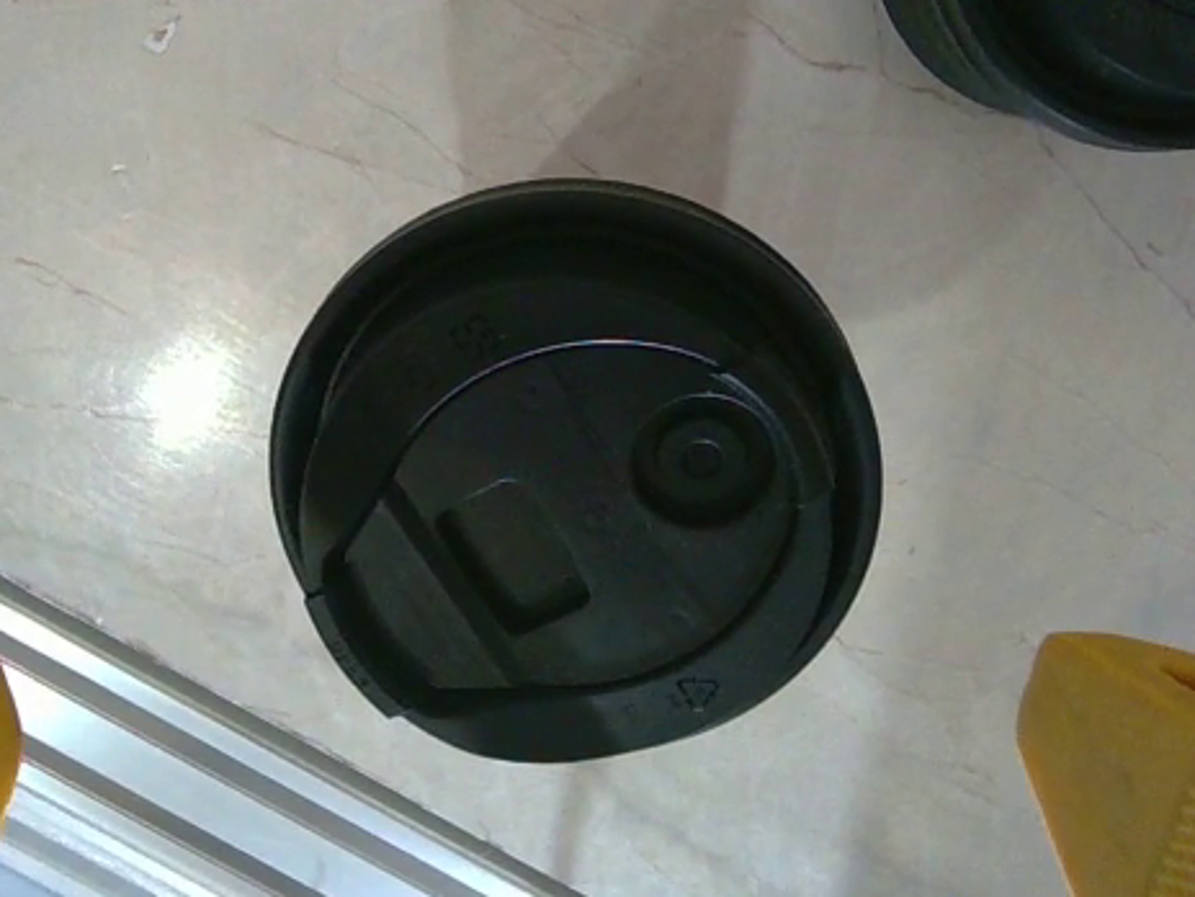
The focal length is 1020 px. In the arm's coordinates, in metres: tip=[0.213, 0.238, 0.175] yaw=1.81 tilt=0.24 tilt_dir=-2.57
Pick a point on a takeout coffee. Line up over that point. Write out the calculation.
Takeout coffee: at (575, 470)
Where the gripper would land: (537, 511)
Offset right in the image ~ 0.005 m
Offset up in the image ~ 0.006 m
Image right, in the arm's axes = (cos(yaw), sin(yaw)) = (cos(1.81), sin(1.81)) = (-0.237, 0.972)
Image up, in the arm's axes = (-sin(yaw), cos(yaw)) = (-0.972, -0.237)
Move = offset right * image right + offset up * image up = 0.005 * (-0.237, 0.972) + 0.006 * (-0.972, -0.237) = (-0.007, 0.003) m
Goal = tip + move = (0.213, 0.238) + (-0.007, 0.003) = (0.206, 0.241) m
Distance to move = sqrt((-0.007)**2 + 0.003**2) = 0.008 m
Lined up before the move (within 0.02 m)? 0.008 < 0.02, so yes
